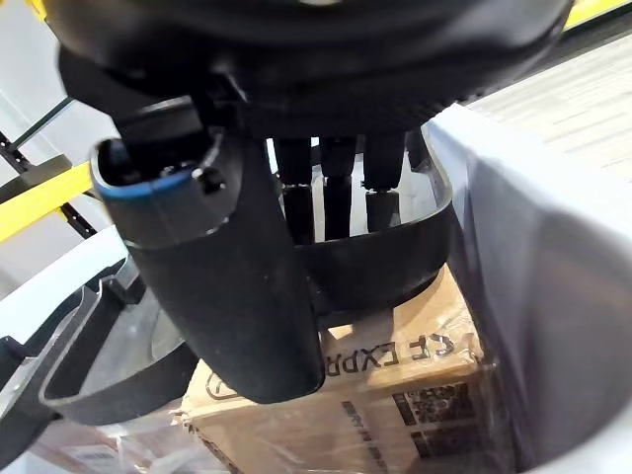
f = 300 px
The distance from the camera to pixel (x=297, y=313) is 7.7cm.
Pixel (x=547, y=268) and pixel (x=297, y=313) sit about 8.3cm from each other.
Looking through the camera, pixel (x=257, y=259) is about 6.3cm away.
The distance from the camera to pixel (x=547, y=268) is 9.7cm.
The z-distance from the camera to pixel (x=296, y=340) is 7.9cm.
